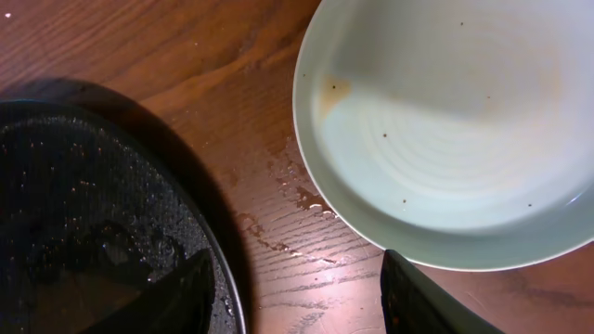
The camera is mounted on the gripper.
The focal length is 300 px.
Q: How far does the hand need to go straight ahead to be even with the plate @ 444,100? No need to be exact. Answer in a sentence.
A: Counting only the direction the gripper points, the plate @ 444,100 is ahead of the jaw tips by 11cm.
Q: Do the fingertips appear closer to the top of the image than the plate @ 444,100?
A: No.
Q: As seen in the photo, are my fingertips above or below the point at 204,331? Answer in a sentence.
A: The fingertips appear above the point at 204,331 in the photo.
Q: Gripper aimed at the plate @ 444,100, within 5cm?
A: no
